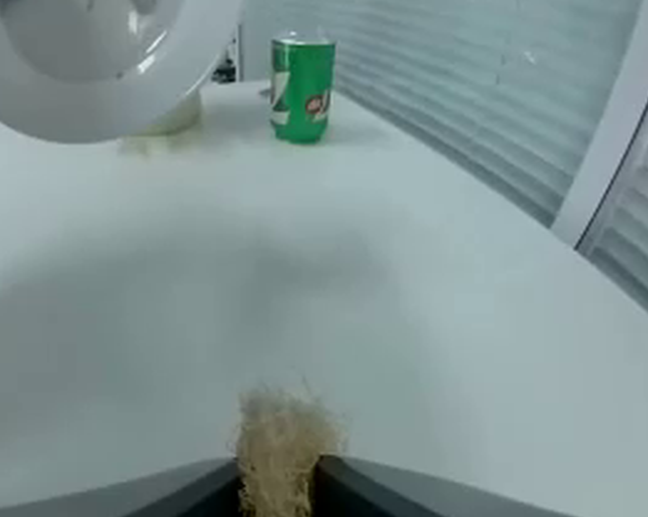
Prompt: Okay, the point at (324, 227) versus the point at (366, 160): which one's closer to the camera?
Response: point at (324, 227)

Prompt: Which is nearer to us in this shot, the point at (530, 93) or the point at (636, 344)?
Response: point at (636, 344)

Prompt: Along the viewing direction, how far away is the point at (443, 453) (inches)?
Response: 6.6

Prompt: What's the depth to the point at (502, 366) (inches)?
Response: 8.3

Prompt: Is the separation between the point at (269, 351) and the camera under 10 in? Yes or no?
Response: Yes.

